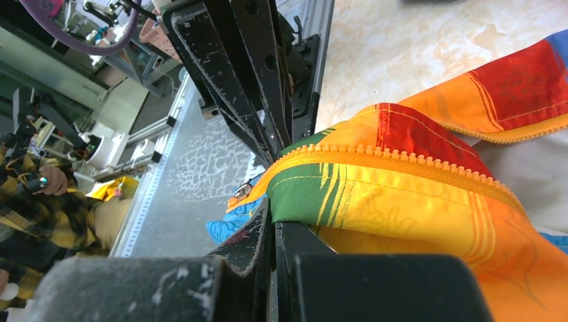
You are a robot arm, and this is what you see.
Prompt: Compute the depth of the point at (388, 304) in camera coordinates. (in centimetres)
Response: 3.1 cm.

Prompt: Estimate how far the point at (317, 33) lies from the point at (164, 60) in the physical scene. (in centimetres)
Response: 337.0 cm.

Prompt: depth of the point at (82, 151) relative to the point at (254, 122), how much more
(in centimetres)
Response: 73.6 cm.

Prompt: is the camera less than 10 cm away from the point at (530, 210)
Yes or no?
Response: No.

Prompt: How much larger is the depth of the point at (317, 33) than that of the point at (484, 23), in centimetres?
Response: 23.0 cm.

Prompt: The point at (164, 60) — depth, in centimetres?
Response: 344.9 cm.

